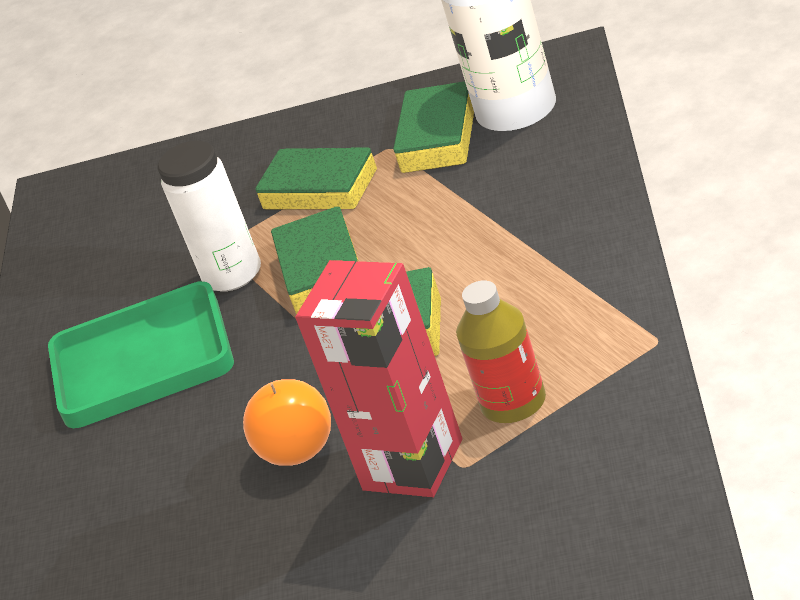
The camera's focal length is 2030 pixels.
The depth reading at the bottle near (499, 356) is 173 centimeters.
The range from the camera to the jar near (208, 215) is 197 centimeters.
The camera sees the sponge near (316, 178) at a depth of 210 centimeters.
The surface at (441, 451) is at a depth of 173 centimeters.
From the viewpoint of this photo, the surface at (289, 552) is 172 centimeters away.
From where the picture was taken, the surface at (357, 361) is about 164 centimeters away.
